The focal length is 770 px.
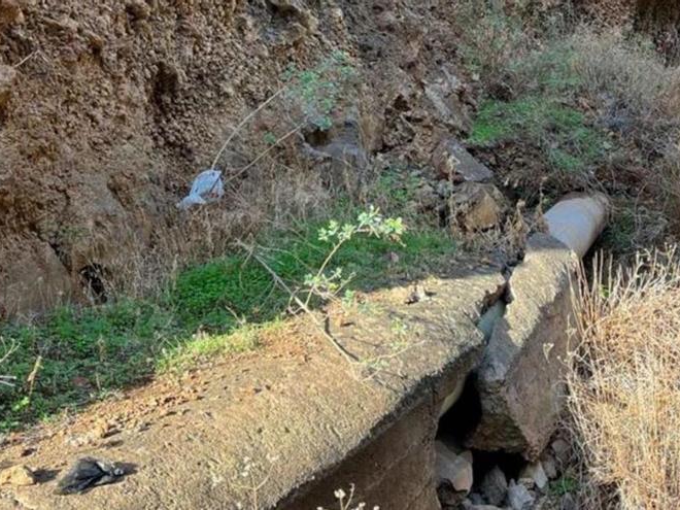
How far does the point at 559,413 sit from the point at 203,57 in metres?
3.09

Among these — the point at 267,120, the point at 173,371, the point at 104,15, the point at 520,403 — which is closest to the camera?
the point at 173,371

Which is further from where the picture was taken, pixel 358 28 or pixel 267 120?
pixel 358 28

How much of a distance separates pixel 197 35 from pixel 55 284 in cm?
202

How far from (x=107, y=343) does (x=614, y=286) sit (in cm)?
267

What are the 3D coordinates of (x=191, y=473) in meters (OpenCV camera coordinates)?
(-0.43, 0.64, 2.26)

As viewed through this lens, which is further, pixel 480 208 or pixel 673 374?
pixel 480 208

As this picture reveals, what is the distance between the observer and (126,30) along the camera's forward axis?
4340 millimetres

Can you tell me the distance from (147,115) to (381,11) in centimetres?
285

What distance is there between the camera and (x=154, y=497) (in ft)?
7.05

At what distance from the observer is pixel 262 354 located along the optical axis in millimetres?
3055

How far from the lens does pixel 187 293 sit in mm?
3616

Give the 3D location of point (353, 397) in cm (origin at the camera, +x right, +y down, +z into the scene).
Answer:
(5, 51, 275)

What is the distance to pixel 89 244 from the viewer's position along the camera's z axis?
385 centimetres

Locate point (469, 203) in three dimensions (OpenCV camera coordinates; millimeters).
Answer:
(798, -318, 4718)

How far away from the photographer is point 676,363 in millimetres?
3703

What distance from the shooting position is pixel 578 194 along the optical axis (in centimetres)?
581

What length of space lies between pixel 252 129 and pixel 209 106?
0.34 meters

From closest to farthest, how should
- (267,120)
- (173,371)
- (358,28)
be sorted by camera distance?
(173,371) < (267,120) < (358,28)

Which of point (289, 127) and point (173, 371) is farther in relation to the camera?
point (289, 127)

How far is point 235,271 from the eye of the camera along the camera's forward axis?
3.81 metres

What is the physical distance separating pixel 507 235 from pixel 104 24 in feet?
8.24

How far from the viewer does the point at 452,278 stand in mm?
3881
